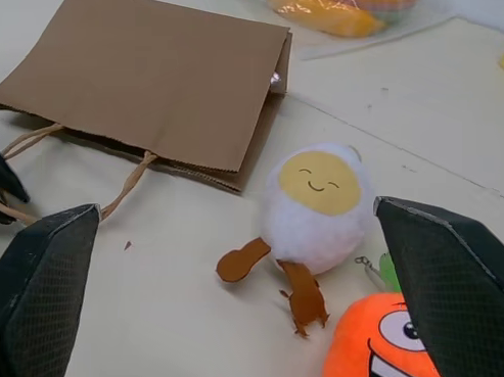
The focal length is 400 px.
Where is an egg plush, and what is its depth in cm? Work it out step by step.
Pixel: (318, 201)
Opposite edges: (262, 205), (348, 254)
Apparent size = √((348 − 262)² + (254 − 205)²) = 99 px
True size ≈ 5.4 cm
Depth = focal length × true size / apparent size = 400 × 5.4 / 99 = 21.8 cm
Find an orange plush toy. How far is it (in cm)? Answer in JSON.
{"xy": [379, 370], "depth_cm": 16.1}
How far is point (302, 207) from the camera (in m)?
0.218
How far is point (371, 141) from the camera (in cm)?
34.6
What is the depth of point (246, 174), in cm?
29.9
